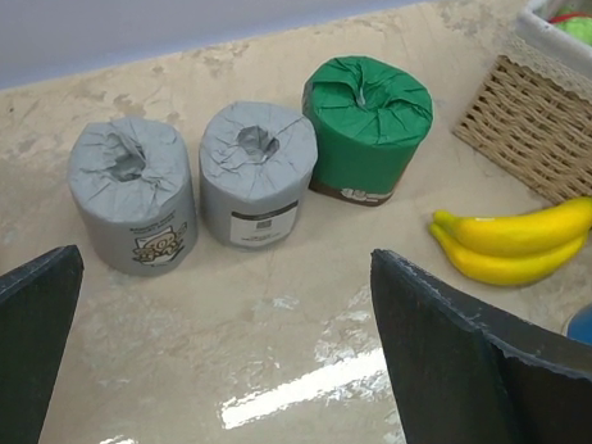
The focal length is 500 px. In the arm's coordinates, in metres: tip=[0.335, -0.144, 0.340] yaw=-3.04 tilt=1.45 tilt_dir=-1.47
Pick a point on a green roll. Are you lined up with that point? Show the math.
Green roll: at (367, 108)
Where the gripper would land, going straight down: (228, 431)
Error right in the picture ≈ 0.126 m
Error up in the picture ≈ 0.260 m
Picture right, in the arm's axes = (cos(yaw), sin(yaw)) = (cos(-3.04), sin(-3.04)) = (-0.995, -0.101)
Picture up, in the arm's axes = (-sin(yaw), cos(yaw)) = (0.101, -0.995)
Move = error right * picture right + error up * picture up = 0.126 * (-0.995, -0.101) + 0.260 * (0.101, -0.995) = (-0.099, -0.271) m
Goal = tip + move = (0.335, -0.144) + (-0.099, -0.271) = (0.236, -0.415) m
Distance to move = sqrt((-0.099)^2 + (-0.271)^2) = 0.289 m
Lined up (within 0.02 m)? 0.289 >= 0.02, so no
